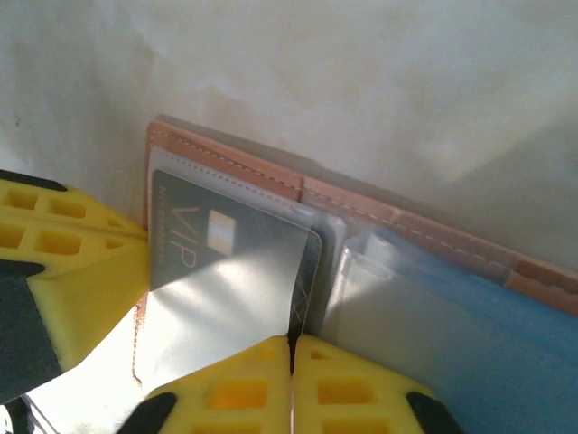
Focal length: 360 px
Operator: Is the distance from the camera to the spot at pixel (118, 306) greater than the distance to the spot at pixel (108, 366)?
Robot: No
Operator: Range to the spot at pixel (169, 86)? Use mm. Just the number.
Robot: 103
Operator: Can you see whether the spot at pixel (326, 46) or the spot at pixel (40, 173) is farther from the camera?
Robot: spot at pixel (40, 173)
